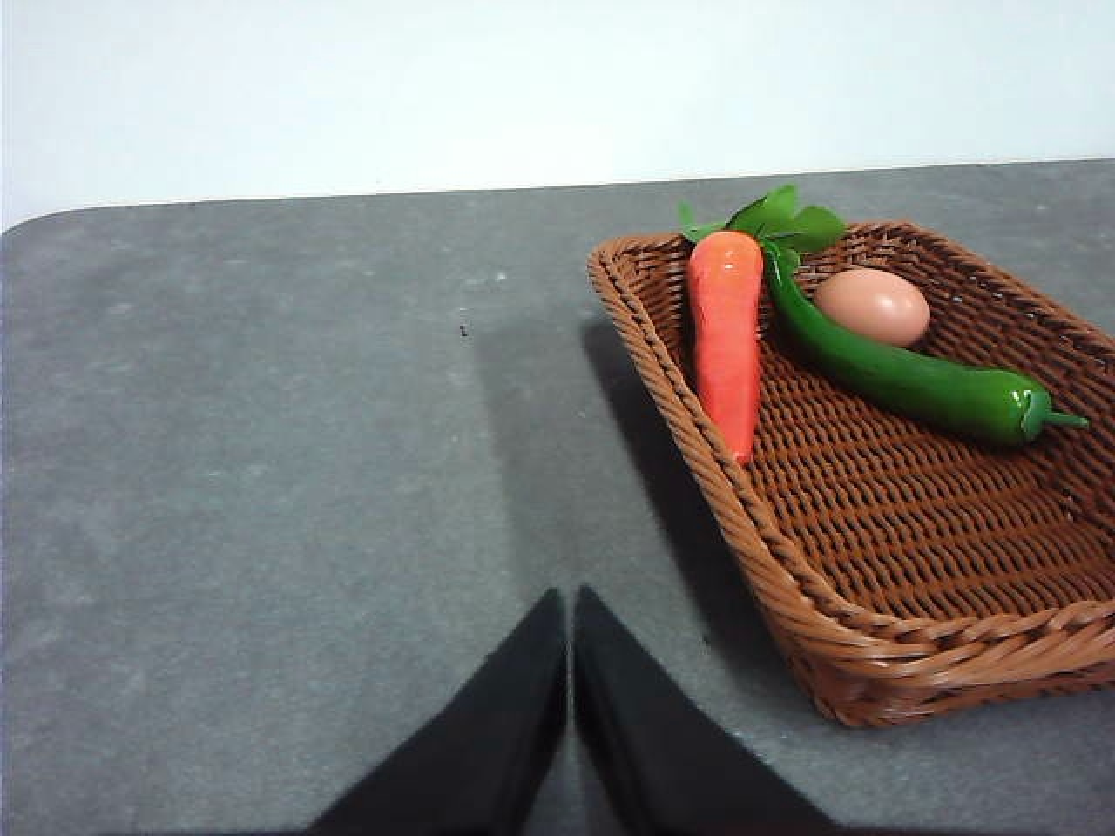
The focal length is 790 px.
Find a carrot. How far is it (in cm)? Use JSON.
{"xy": [725, 262], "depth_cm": 39.0}
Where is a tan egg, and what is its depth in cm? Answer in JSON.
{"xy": [873, 303], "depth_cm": 40.4}
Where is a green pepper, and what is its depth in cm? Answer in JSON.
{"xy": [985, 404], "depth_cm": 33.2}
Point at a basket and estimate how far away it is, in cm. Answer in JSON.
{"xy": [927, 570], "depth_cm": 28.7}
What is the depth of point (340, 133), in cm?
67.1
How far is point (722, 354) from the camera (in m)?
0.359
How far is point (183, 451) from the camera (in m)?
0.370
